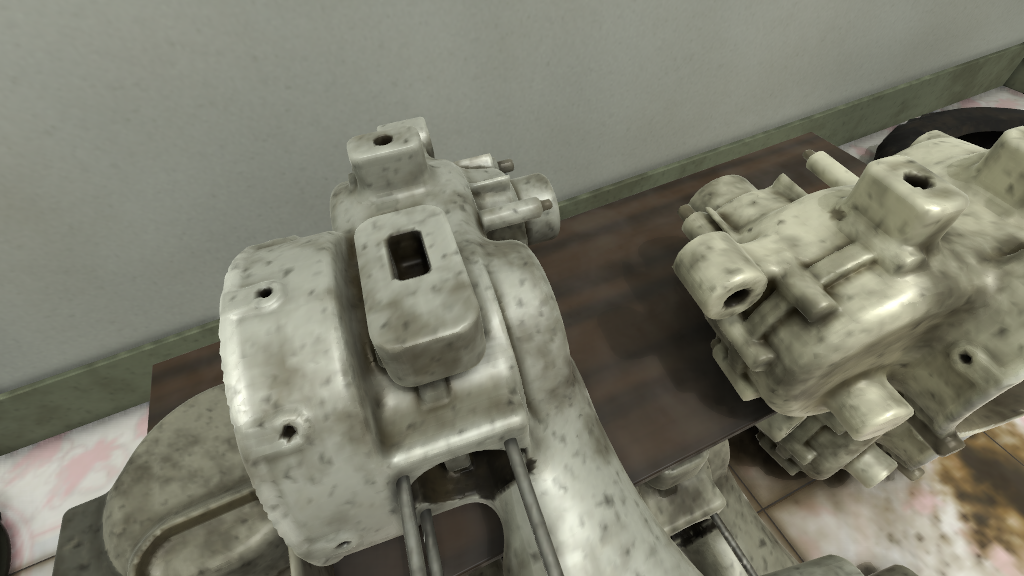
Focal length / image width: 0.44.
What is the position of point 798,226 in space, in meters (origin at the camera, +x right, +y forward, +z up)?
(0.187, 0.305, 0.040)

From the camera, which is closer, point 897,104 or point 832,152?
point 832,152

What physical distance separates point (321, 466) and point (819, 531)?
54.7 centimetres

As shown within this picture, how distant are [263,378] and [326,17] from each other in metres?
0.383

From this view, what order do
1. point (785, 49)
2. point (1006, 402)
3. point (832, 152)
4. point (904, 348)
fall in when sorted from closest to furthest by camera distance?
1. point (904, 348)
2. point (1006, 402)
3. point (832, 152)
4. point (785, 49)

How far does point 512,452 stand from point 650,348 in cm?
22.8

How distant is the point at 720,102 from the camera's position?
29.18 inches

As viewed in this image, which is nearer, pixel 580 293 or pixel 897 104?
pixel 580 293

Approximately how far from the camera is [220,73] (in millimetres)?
438

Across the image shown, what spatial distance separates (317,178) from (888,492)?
74.9 centimetres

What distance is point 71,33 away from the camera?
1.239ft

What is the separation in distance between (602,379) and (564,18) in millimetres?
414

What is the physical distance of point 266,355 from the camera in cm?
21.4

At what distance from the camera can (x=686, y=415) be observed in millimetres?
383

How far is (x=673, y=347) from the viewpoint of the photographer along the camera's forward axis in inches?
16.79

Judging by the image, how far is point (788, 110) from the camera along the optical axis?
0.826 metres

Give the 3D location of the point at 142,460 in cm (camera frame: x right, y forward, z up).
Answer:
(-25.6, 32.3, -11.9)

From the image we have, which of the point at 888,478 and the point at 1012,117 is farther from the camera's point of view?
the point at 1012,117

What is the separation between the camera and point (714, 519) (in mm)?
405

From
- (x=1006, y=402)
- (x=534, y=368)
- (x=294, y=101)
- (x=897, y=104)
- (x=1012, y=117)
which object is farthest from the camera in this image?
(x=897, y=104)

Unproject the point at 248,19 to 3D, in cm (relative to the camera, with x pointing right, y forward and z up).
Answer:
(-23.7, 41.9, 24.1)

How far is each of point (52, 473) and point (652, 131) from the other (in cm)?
95.1

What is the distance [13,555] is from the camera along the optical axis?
1.773 ft
